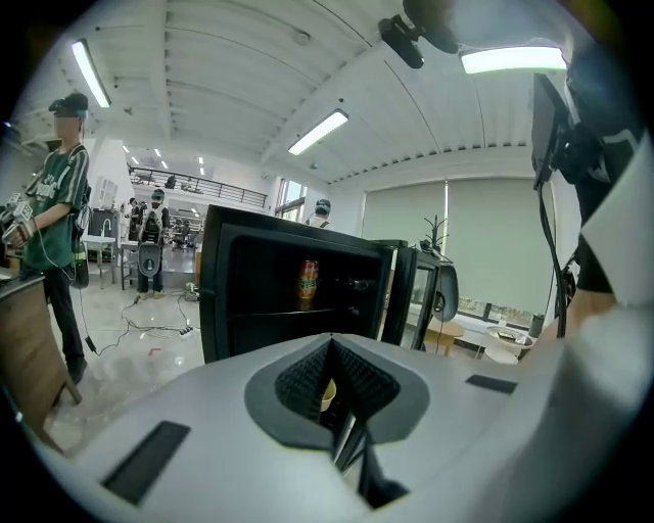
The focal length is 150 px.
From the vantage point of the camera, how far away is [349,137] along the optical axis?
6.603 ft

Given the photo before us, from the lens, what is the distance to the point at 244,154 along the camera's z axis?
2496 millimetres

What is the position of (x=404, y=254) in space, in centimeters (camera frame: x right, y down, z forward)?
(16.5, -1.2, 31.0)

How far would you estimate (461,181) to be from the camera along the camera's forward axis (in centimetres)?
188.6

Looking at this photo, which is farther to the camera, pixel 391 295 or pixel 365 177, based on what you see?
pixel 365 177

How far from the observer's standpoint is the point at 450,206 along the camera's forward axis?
205.5 cm

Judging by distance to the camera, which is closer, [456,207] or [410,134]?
[410,134]

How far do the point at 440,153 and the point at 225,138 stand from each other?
3.73m

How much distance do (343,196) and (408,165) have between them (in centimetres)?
161.6

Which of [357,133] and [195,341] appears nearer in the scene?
[195,341]

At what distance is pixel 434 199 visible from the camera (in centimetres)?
223.4

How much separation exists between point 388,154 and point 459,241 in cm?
186.4

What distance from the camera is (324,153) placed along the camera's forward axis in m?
2.56

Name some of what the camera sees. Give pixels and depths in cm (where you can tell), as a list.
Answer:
- fridge (245, 297)
- can (308, 284): 41.1 cm
- person (61, 203)

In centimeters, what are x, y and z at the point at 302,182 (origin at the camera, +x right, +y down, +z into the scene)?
(-58.2, -187.2, 343.0)

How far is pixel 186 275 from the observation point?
2336 millimetres

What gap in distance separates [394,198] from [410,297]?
3.04 m

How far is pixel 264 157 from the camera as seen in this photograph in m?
2.52
